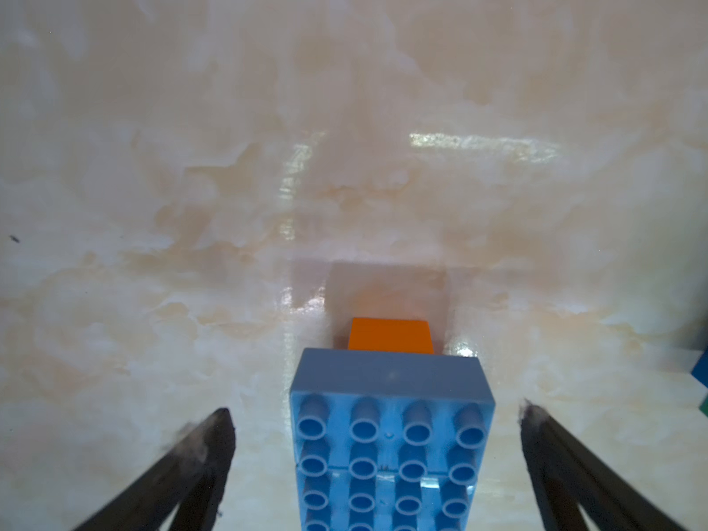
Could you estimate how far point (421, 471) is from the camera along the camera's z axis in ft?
0.300

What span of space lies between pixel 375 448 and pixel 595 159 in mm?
115

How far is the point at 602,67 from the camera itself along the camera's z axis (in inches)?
3.44

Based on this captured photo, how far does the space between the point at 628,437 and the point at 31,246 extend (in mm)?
278

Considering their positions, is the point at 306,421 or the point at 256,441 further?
the point at 256,441

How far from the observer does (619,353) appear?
4.88 inches

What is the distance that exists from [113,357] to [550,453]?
17.7 cm

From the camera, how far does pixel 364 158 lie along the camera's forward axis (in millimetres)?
103

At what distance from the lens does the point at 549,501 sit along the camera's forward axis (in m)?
0.081

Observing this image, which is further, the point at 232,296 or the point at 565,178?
the point at 232,296

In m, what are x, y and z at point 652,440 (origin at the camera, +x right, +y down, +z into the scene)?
(0.149, 0.082, 0.141)

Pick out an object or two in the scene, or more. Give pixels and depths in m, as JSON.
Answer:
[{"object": "blue lego", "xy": [389, 441], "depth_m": 0.090}]

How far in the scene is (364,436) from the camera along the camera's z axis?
0.087 m

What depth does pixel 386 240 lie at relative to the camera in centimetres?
11.3

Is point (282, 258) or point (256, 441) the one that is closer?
point (282, 258)

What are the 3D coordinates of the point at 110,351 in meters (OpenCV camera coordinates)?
(-0.110, 0.036, 0.142)

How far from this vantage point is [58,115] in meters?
0.106

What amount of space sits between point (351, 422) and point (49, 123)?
0.136 metres
